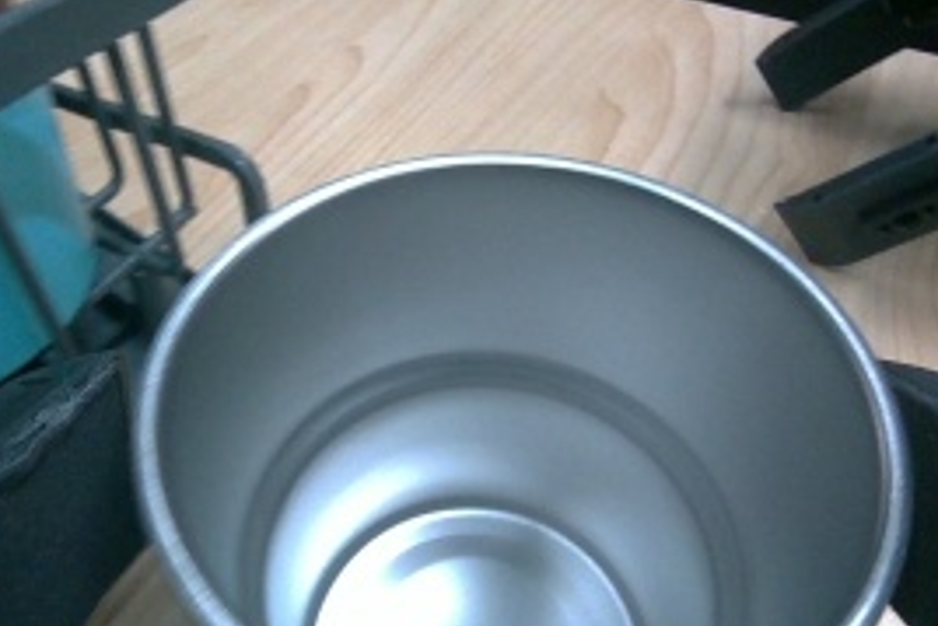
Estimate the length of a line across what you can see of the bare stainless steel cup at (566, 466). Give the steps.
Physical span ≈ 7.2 cm
Endpoints: (138, 466), (904, 466)
Span in pixels = 904 − 138 = 766 px
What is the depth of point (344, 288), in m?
0.110
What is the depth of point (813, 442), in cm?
8.3
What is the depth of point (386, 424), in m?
0.129
